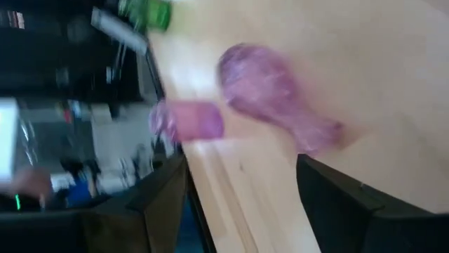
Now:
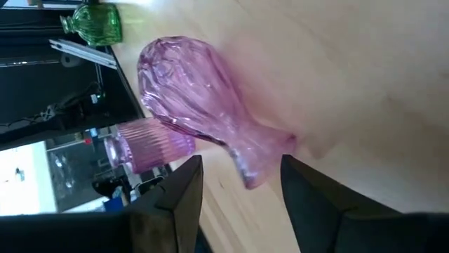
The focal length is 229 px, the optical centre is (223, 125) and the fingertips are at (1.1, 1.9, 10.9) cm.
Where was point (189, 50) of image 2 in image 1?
[265, 59]
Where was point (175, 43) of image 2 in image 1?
[253, 52]
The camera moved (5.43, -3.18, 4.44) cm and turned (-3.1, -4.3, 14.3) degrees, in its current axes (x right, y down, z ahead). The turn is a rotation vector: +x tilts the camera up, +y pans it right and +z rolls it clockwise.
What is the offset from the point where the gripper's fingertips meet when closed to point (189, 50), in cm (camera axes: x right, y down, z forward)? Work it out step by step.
In image 1: (265, 59)
Lens distortion: small
With the camera's turn undone = (265, 59) rotated by (3.1, 4.3, -14.3) degrees = (264, 34)
Parallax in x = 264 - 189 = 75 px
Pixels from centre = 264 - 223 = 41 px
Depth = (focal length · move right - pixels from centre · move ahead) / parallax = (229 · 5.43 - 41 · 4.44) / 75 = (1243.47 - 182.04) / 75 = 1061.43 / 75 = 14.2 cm
Right of the camera = (x - centre x) · depth / focal length = (189 - 223) · 14.2 / 229 = -2.1 cm
Down from the camera = (y - centre y) · depth / focal length = (50 - 125) · 14.2 / 229 = -4.7 cm
From the fingertips = (right, down, depth) - fingertips = (-2.1, -4.7, 14.2) - (1.1, 1.9, 10.9) = (-3.2, -6.6, 3.3) cm
Between the fingers? no
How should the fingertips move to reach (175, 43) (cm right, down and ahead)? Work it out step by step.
In image 1: (253, 52)
Lens distortion: small
With the camera's turn undone = (253, 52) rotated by (3.1, 4.3, -14.3) degrees = (250, 30)
Parallax in x = 250 - 175 = 75 px
Pixels from centre = 250 - 223 = 27 px
Depth = (focal length · move right - pixels from centre · move ahead) / parallax = (229 · 5.43 - 27 · 4.44) / 75 = (1243.47 - 119.88) / 75 = 1123.59 / 75 = 15.0 cm
Right of the camera = (x - centre x) · depth / focal length = (175 - 223) · 15.0 / 229 = -3.1 cm
Down from the camera = (y - centre y) · depth / focal length = (43 - 125) · 15.0 / 229 = -5.4 cm
From the fingertips = (right, down, depth) - fingertips = (-3.1, -5.4, 15.0) - (1.1, 1.9, 10.9) = (-4.2, -7.3, 4.1) cm
Between the fingers? no
